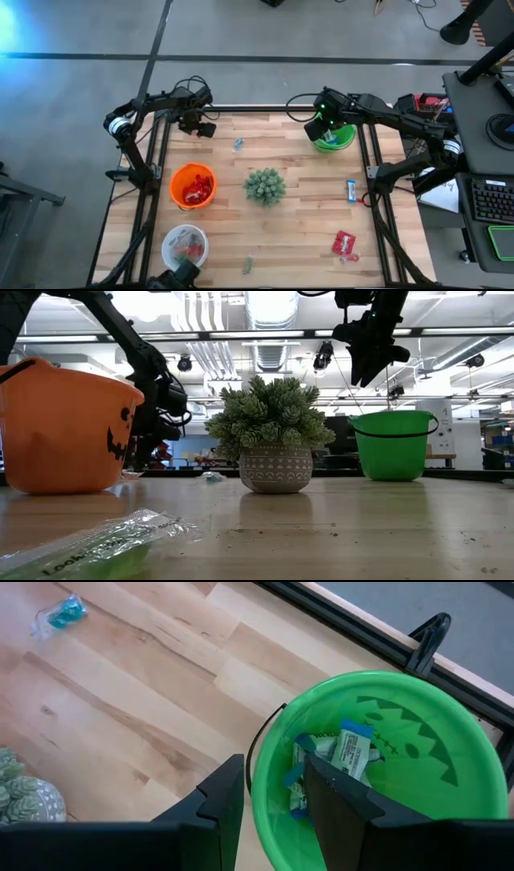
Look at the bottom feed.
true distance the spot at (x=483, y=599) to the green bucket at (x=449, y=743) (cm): 149.1
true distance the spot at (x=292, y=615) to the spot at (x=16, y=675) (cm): 35.3
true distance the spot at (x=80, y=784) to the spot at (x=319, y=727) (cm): 28.3
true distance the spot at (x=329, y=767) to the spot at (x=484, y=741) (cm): 15.3
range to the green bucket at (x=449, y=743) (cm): 19.5
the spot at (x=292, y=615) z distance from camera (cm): 32.7
